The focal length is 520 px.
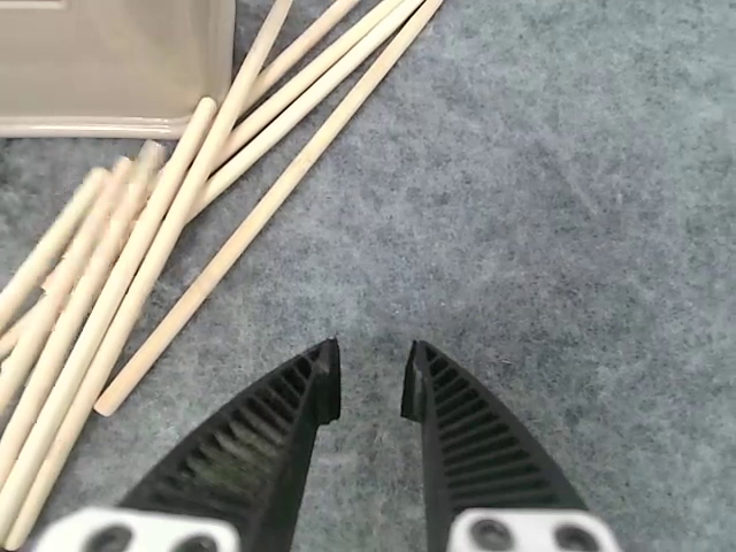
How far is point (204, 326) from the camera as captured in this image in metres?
0.162

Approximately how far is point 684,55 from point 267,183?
17.1cm

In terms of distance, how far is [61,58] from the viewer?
0.146 m

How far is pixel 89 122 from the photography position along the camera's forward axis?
173mm

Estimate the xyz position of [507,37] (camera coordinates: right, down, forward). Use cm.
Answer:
(5.0, -9.3, 20.3)

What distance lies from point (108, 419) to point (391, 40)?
6.42 inches

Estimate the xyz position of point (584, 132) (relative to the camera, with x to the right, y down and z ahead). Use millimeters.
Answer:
(76, -53, 191)

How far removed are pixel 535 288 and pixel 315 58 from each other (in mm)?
117

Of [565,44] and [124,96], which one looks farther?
[565,44]

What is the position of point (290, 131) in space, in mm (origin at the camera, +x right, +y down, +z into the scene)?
(-32, -52, 185)

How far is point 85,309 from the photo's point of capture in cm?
15.5

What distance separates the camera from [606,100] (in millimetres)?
196

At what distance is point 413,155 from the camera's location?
18.5 centimetres

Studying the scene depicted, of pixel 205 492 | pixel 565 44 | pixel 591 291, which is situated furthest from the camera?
pixel 565 44

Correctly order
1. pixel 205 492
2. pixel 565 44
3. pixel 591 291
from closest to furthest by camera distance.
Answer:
pixel 205 492
pixel 591 291
pixel 565 44

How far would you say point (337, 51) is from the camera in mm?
193

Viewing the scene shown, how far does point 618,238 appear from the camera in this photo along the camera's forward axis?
0.587ft

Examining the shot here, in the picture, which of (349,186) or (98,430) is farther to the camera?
(349,186)

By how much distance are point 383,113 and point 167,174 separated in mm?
78

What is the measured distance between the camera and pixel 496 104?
0.193 m

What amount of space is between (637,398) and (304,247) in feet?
0.381

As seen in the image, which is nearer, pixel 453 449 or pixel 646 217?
pixel 453 449

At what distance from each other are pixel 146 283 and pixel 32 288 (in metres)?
0.036
